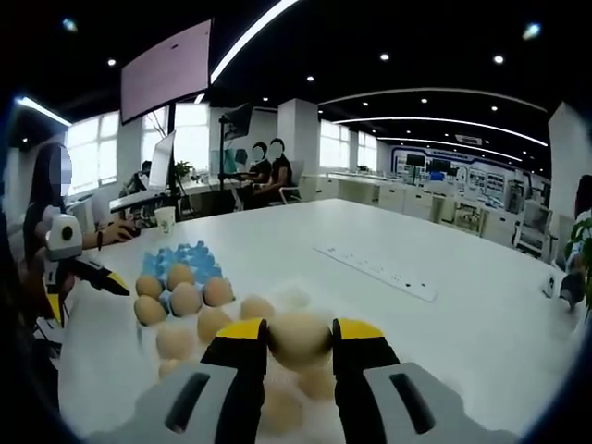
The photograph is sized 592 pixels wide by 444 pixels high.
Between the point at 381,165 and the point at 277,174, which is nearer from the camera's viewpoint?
the point at 277,174

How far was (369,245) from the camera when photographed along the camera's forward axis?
50.2cm

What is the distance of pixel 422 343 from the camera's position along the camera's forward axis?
180 mm

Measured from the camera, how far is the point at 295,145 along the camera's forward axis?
161.26 inches

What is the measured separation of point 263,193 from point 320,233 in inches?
72.93

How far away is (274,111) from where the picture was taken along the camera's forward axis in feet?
15.56

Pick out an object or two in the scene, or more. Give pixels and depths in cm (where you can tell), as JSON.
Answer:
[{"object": "blue egg tray", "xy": [189, 254]}, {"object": "paper cup", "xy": [165, 218], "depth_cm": 48.7}, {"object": "white tray", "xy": [305, 407]}]

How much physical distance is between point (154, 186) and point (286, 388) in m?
0.92

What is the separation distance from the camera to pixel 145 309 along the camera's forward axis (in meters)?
0.17

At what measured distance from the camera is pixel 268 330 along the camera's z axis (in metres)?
0.10

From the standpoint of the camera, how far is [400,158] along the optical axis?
236.63 inches

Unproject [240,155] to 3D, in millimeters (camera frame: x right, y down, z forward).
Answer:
(-1428, -1802, 4376)

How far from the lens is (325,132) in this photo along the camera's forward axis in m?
5.51

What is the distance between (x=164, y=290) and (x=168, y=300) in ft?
0.09

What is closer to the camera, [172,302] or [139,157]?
[172,302]

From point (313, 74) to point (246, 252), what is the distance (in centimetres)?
391.1

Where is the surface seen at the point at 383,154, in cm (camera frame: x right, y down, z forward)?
(309.5, -273.7, 629.7)

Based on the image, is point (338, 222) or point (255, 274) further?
point (338, 222)
